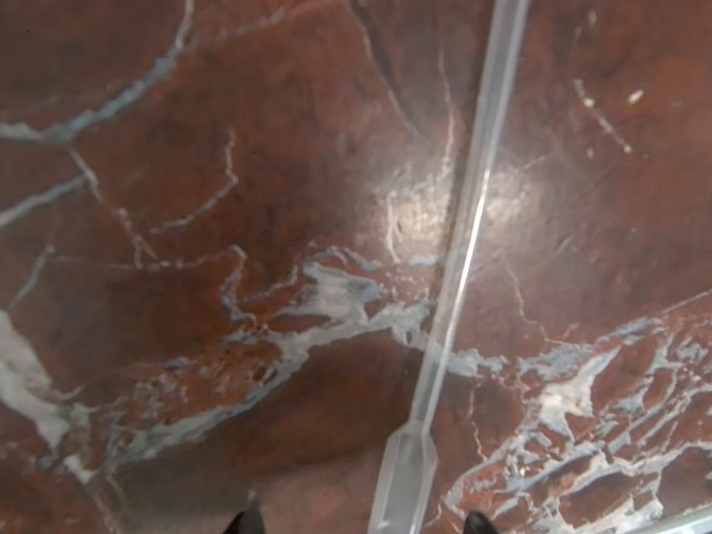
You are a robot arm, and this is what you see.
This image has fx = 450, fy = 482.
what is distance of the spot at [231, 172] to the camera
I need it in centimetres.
7.0cm.

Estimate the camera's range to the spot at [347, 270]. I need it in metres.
0.082m.

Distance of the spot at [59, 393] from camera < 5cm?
No.

